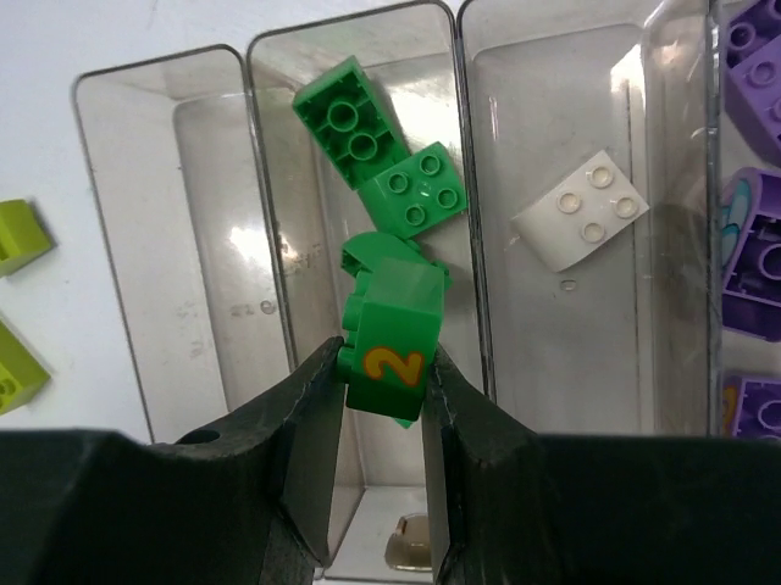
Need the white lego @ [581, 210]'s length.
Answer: ~1.9 inches.
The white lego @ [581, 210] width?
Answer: ~1.2 inches.
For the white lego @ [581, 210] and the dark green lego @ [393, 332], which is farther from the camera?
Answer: The white lego.
